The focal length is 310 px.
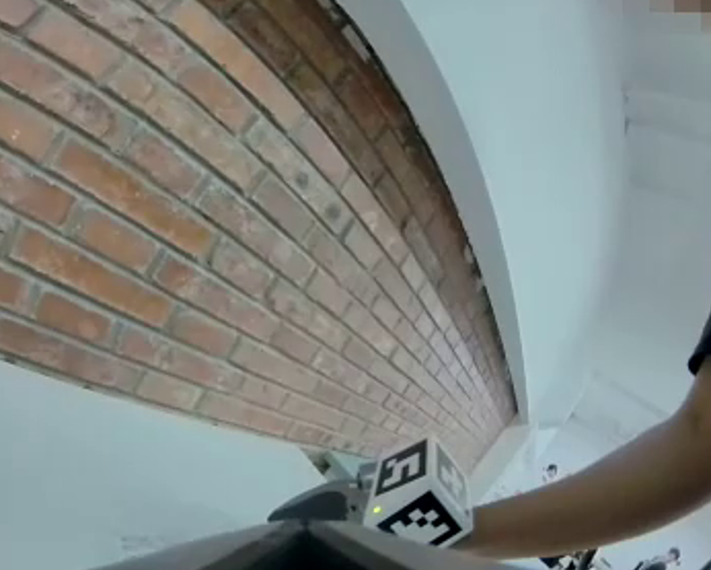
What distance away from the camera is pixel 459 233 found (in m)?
0.85

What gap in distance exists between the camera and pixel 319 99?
1.600 feet

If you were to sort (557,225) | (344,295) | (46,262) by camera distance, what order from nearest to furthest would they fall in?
1. (46,262)
2. (344,295)
3. (557,225)

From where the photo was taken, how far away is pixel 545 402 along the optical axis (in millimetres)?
2204

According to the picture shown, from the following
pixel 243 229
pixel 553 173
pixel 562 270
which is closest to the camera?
pixel 243 229

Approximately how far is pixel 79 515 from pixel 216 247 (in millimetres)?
383

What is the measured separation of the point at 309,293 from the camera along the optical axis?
58.1cm

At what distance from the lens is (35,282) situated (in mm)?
274

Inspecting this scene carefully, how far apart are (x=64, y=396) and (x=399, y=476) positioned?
43.1 cm

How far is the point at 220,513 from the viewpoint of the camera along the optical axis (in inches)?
11.49

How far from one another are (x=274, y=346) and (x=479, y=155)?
0.52m

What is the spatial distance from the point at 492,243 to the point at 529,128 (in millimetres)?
274

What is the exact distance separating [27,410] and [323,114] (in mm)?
587

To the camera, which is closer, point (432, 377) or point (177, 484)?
point (177, 484)

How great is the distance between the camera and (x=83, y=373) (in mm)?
329

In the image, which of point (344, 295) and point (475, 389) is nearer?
point (344, 295)

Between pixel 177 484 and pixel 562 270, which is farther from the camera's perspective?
pixel 562 270

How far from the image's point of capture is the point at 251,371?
21.11 inches

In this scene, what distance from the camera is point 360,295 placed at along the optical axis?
674 millimetres

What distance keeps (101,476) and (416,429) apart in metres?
1.08

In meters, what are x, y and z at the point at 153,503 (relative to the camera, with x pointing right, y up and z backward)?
(-0.220, -0.228, -0.233)

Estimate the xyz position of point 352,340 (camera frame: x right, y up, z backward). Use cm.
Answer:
(-0.6, -12.5, -70.0)

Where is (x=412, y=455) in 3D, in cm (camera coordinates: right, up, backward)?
(5.2, -14.1, -23.5)
